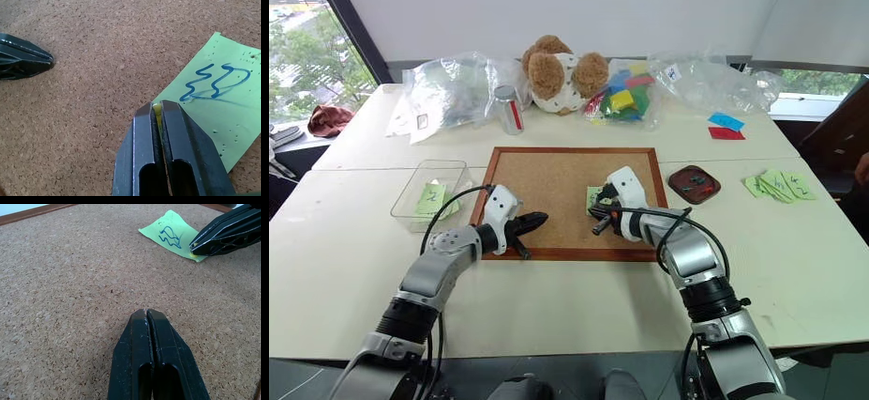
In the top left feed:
Q: Camera-to-surface at 5,192 range? Tell me briefly.
A: 115 millimetres or so.
Q: Next, the distance between the surface at 90,137 and the green note @ 235,101. Tell me briefly.
A: Around 83 millimetres.
Q: between the surface at 90,138 and the surface at 64,6 which is further from camera
Tell me briefly.
A: The surface at 64,6 lies farther out.
Q: I need to know: is the surface at 11,43 nearer the camera than the green note @ 235,101 is? Reply YES or NO.
A: NO.
Q: Identify whichever of the surface at 134,105 and the surface at 152,158 lies farther from the camera. Tell me briefly.
A: Farther: the surface at 134,105
Q: how about the surface at 90,137, is it farther than 70 millimetres from the camera
Reply YES or NO.
A: YES.
Q: Measure the straight-line distance from the surface at 152,158 to the surface at 11,43. Tell me briefly.
A: I'd say 123 millimetres.
Q: Can you estimate how far the surface at 5,192 is from the surface at 64,6? Tell me briefly.
A: Best guess: 149 millimetres.
